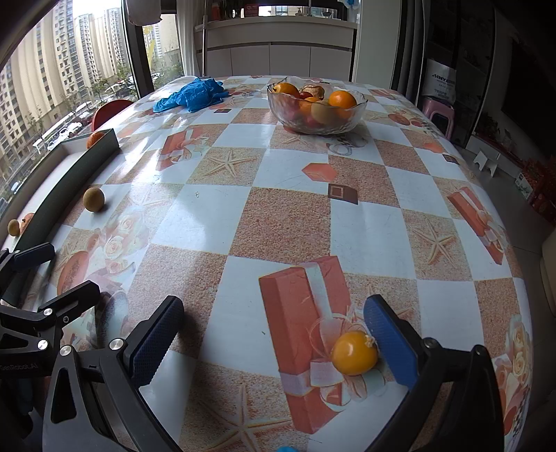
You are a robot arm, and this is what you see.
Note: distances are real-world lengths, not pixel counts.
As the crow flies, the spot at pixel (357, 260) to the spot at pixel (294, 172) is 9.6 centimetres.
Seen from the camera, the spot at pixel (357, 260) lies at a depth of 12.8 centimetres.
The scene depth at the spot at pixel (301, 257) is 13.0 centimetres.
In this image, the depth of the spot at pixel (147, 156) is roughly 21.5 centimetres.
